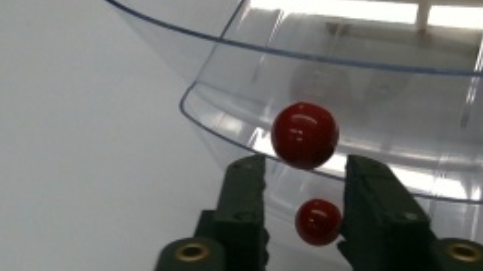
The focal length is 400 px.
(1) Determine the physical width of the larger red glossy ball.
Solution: 18 mm.
